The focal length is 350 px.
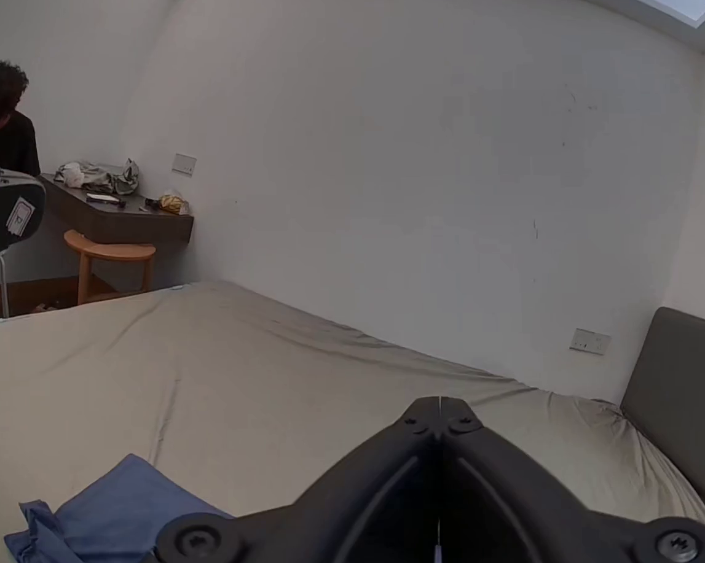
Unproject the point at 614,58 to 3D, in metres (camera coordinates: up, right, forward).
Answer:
(1.019, 1.122, 1.024)

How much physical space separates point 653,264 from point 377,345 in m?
1.250

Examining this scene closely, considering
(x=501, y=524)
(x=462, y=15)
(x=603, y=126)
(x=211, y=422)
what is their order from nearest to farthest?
(x=501, y=524), (x=211, y=422), (x=603, y=126), (x=462, y=15)

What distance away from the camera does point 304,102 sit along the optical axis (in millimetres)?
1502

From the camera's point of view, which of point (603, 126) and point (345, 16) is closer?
point (603, 126)

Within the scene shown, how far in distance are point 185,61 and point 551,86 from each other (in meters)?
2.041

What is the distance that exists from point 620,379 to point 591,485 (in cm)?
77.3

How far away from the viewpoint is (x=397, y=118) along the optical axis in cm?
137.5

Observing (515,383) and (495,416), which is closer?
(495,416)

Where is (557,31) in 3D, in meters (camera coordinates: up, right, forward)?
(1.145, 0.855, 1.097)

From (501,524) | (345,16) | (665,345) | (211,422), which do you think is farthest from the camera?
(345,16)

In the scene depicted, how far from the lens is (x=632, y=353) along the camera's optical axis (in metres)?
1.157

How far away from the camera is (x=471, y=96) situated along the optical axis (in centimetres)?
126.7

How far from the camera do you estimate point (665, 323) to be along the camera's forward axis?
0.985m

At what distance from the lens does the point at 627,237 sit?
112.1 cm

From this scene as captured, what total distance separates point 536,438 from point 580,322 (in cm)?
60.0

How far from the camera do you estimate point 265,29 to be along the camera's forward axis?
60.58 inches

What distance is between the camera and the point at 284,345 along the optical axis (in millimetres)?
1217

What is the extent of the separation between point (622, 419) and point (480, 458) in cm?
151.6

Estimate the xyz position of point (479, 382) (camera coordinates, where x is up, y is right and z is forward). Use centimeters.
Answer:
(-40.5, 48.1, 126.8)

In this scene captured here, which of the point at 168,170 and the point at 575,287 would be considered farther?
the point at 168,170

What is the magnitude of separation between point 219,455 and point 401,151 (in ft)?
4.127

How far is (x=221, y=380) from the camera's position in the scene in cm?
89.4
